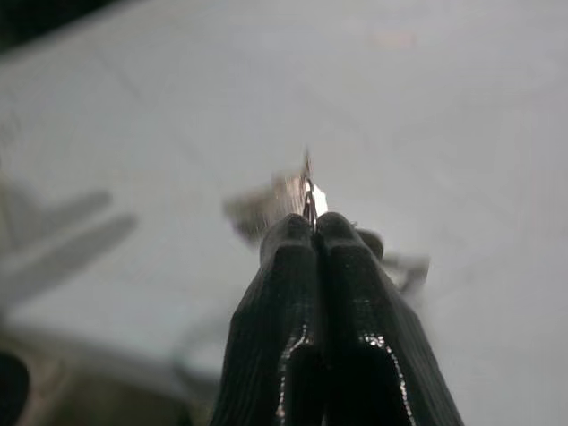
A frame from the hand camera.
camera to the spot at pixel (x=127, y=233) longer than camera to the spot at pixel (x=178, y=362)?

Yes.

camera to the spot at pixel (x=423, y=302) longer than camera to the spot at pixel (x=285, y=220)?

Yes.

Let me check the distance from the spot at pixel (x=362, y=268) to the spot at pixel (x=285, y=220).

4.2 cm.

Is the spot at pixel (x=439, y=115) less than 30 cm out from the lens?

Yes.

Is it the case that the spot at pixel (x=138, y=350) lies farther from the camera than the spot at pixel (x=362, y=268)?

Yes.

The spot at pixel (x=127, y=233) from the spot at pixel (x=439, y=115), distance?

20.9 cm.

